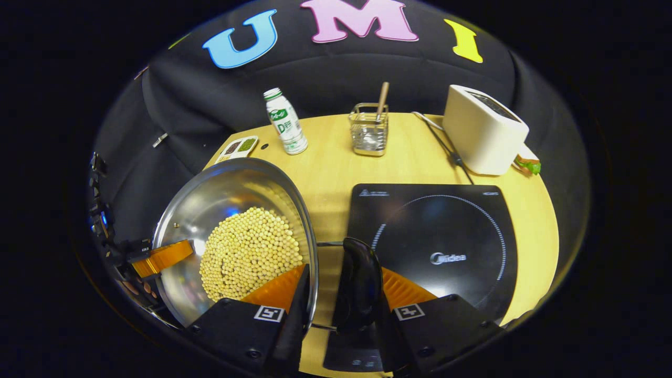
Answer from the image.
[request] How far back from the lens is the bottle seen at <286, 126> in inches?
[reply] 14.2
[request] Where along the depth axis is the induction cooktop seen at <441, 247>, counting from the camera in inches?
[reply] 7.2
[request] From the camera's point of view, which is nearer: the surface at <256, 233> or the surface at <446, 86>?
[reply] surface at <256, 233>
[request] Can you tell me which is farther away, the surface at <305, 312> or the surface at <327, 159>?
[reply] surface at <327, 159>
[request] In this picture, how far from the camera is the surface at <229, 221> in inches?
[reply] 8.6
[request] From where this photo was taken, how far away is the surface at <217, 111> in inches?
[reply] 21.1
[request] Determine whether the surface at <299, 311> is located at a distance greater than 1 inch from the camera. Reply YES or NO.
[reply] YES
